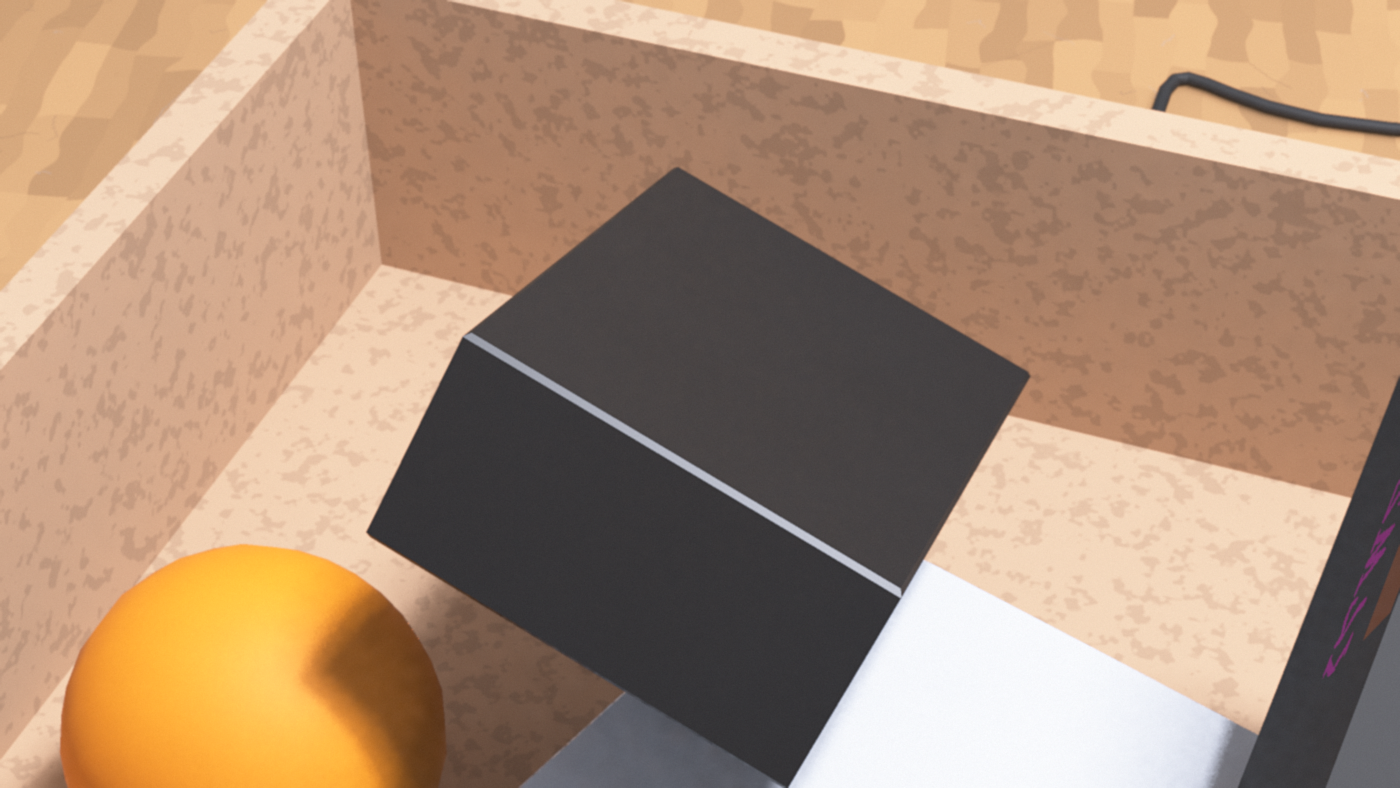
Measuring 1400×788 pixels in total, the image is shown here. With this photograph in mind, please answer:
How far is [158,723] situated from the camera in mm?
440

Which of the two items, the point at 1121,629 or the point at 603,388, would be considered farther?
the point at 1121,629

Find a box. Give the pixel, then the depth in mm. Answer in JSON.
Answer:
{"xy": [699, 465], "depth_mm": 399}

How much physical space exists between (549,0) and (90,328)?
0.116 meters

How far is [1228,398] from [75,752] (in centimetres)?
22.9

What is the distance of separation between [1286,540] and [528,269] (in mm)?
166

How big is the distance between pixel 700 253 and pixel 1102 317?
11.2cm

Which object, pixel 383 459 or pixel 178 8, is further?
pixel 178 8

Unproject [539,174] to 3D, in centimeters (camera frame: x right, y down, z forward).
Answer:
(-3.3, -4.5, 57.9)

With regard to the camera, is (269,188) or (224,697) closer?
(224,697)

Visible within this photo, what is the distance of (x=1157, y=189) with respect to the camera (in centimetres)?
52.3

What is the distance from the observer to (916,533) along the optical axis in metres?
0.413

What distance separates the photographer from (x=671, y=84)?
0.551 meters

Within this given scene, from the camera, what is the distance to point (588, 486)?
0.403 m

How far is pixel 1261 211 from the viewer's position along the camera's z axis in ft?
1.697

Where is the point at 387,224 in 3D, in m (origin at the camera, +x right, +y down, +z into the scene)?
(-0.066, -0.036, 0.604)

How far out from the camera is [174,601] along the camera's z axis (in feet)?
1.476

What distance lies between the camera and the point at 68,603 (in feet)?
1.697
